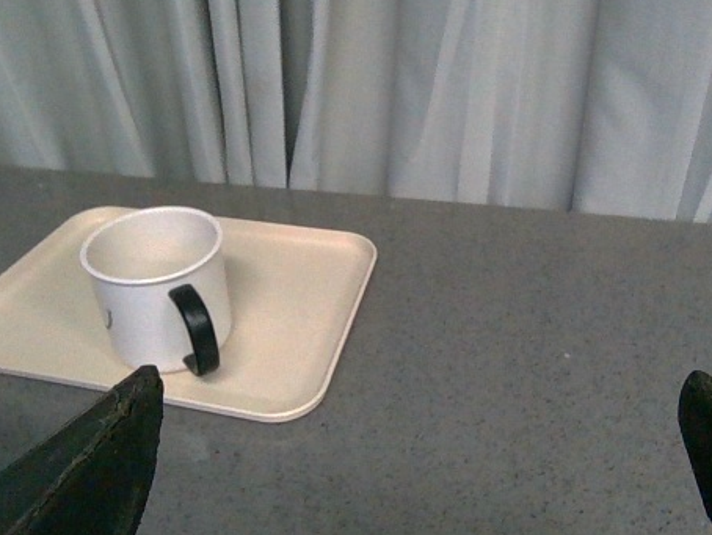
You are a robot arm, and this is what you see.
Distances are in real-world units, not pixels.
Input: How much is the distance from the point at column 543, row 239 to the point at column 443, row 393?
Output: 23.1cm
Input: 40cm: is the point at column 543, row 239 farther than that from the camera? Return a boolean.
Output: true
Input: Measure how far the point at column 287, row 204 and the point at column 504, row 265 are from each other.
Output: 23.7cm
Input: What's the z-distance of the point at column 523, row 410 from the camera?
Output: 40.9cm
Input: Which is farther away in this picture, the point at column 504, row 265 or the point at column 182, row 112?
Output: the point at column 182, row 112
Input: Give an estimate of the distance between the point at column 275, row 383 and the point at column 182, row 112.
Output: 36.4cm
